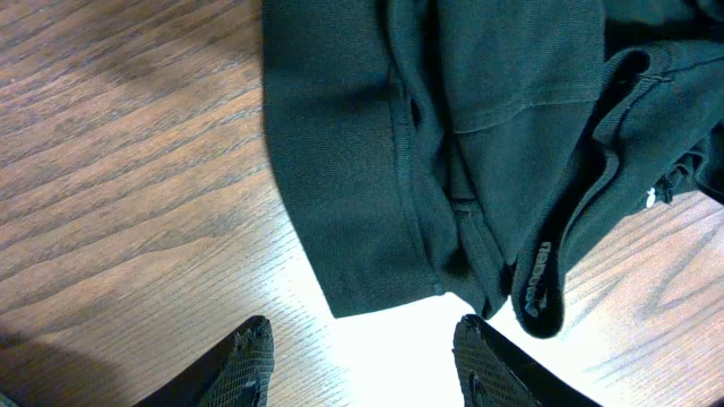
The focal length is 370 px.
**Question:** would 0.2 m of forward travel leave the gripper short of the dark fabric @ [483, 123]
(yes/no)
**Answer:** No

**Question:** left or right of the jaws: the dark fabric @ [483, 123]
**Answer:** Right

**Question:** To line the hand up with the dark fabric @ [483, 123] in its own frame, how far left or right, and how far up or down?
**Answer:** 0.053 m to the right, 0.033 m up

